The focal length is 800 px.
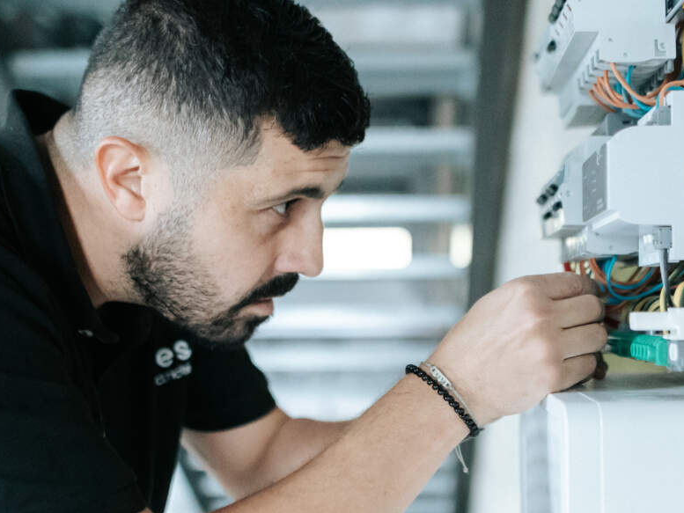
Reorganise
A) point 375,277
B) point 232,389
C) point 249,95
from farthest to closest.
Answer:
point 375,277, point 232,389, point 249,95

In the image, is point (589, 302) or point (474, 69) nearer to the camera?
point (589, 302)

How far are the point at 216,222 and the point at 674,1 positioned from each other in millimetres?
498

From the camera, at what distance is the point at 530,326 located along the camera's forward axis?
0.72 meters

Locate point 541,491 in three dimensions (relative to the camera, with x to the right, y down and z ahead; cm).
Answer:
(19, 22, 74)

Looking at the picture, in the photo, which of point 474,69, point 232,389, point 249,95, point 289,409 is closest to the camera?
point 249,95

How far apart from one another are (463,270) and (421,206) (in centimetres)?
21

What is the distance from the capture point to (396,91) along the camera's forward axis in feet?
6.69

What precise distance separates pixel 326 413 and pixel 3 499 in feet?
7.41

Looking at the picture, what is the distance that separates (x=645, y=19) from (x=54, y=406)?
0.59m

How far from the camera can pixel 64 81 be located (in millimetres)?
1971

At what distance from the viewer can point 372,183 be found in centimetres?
428

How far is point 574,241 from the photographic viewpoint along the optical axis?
0.84m

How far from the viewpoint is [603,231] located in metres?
0.71

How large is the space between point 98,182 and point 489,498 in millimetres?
1758

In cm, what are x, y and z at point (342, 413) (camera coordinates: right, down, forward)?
(0, 55, 283)

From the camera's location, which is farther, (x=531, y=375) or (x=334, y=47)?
(x=334, y=47)

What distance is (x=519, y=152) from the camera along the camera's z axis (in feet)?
5.92

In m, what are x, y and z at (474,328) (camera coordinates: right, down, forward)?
(0.13, 0.07, 0.76)

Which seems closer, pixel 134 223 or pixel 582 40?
pixel 582 40

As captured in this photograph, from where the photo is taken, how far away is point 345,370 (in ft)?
8.36

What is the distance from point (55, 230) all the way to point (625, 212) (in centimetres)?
60

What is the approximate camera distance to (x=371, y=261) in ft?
7.23
